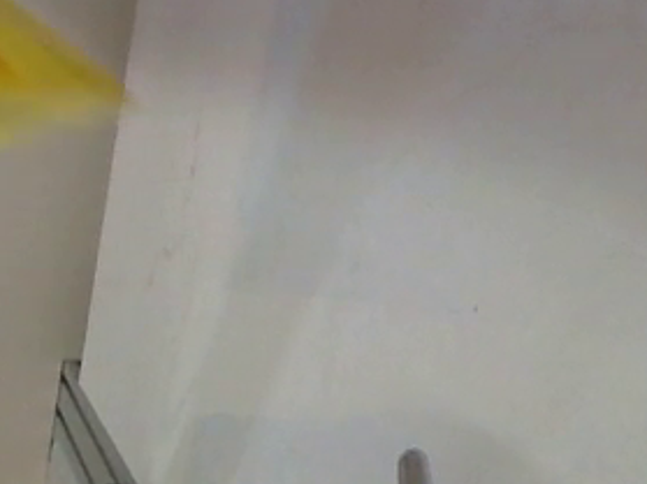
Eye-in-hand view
Is the spot at pixel <188, 475> more remote from the camera than the spot at pixel <383, 364>? Reply YES or NO. -> YES
Quick one: depth of the spot at pixel <611, 61>? -> 227 millimetres
How much distance separates the camera from the spot at pixel <325, 292>? -> 355 millimetres
Estimate the distance from the camera to the spot at pixel <622, 306>. -> 211 millimetres
